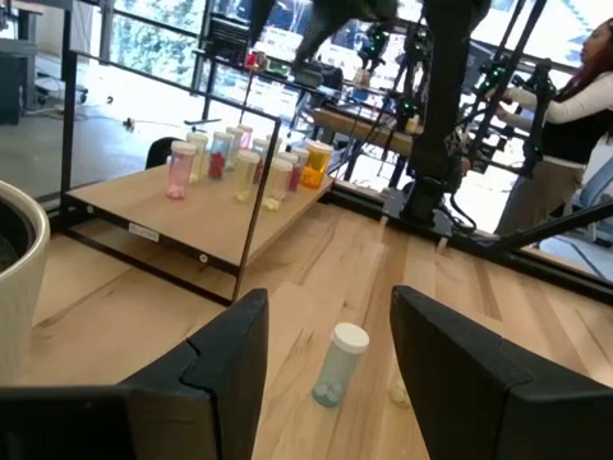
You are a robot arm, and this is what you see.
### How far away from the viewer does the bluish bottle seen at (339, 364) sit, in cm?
About 30.4 centimetres

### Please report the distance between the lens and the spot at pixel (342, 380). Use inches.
About 12.3 inches

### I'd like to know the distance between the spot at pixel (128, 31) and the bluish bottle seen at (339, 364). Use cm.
About 407.6 centimetres

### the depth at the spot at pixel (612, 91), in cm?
About 177.6 centimetres

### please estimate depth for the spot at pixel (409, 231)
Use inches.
About 29.4 inches

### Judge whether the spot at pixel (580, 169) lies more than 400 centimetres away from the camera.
No

